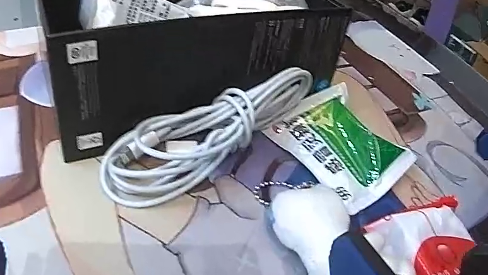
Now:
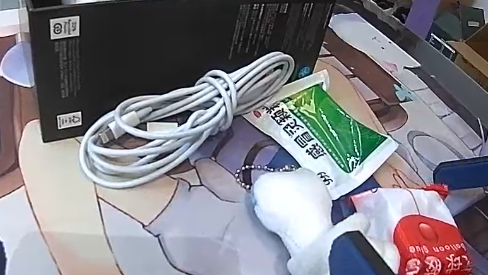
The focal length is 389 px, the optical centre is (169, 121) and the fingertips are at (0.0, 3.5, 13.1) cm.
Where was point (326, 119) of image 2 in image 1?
[344, 132]
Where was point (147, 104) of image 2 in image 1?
[166, 124]
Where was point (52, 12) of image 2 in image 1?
[69, 37]
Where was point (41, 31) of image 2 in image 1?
[58, 55]
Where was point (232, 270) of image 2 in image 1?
out of view
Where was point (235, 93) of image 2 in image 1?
[253, 111]
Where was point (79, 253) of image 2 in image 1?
[100, 273]
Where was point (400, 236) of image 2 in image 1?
[421, 263]
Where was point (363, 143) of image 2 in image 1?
[381, 156]
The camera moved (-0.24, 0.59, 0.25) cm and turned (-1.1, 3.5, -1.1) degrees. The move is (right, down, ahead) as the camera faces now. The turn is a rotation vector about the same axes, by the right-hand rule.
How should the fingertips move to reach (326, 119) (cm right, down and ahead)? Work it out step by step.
Match in image 1: (344, 132)
Lens distortion: too large to triangulate
Depth ≈ 21.5 cm
Right of the camera ≈ 9.2 cm
Down from the camera ≈ -0.1 cm
Offset = (right, down, depth) − fingertips = (9.2, -0.1, 21.5) − (0.0, 3.5, 13.1) = (9.2, -3.6, 8.4) cm
If I closed now, would that point be between the fingertips? no
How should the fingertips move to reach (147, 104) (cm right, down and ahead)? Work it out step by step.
Match in image 1: (166, 124)
Lens distortion: small
Without the rotation = (166, 124) rotated by (1.1, -3.5, 1.1) degrees = (142, 116)
Shift in y = 116 − 104 = 12 px
Pixels from centre = 116 − 121 = -5 px
Depth = (focal length × move down − pixels from centre × move ahead) / shift = (389 × 0.59 − (-5) × 0.25) / 12 = (229.51 − (-1.25)) / 12 = 230.76 / 12 = 19.2 cm
Right of the camera = (x − centre x) × depth / focal length = (147 − 169) × 19.2 / 389 = -1.1 cm
Down from the camera = (y − centre y) × depth / focal length = (104 − 121) × 19.2 / 389 = -0.8 cm
Offset = (right, down, depth) − fingertips = (-1.1, -0.8, 19.2) − (0.0, 3.5, 13.1) = (-1.1, -4.3, 6.1) cm
If I closed now, would that point be between the fingertips? no
